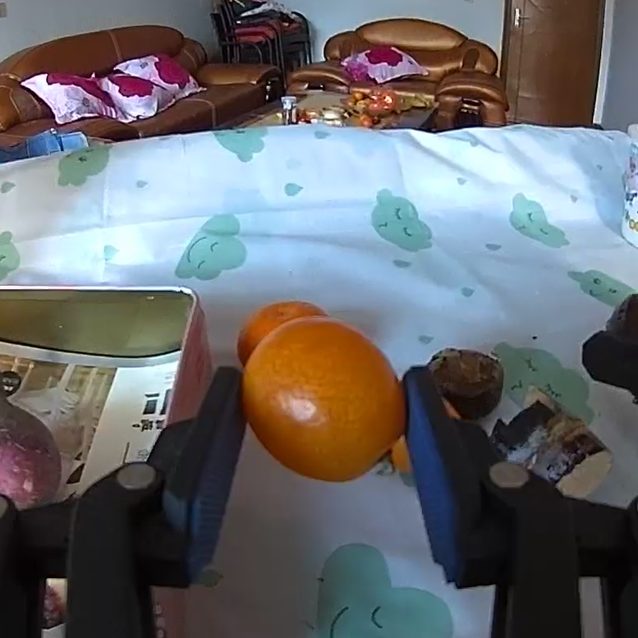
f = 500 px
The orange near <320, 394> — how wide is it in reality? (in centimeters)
3.8
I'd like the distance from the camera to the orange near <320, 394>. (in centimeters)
10.2
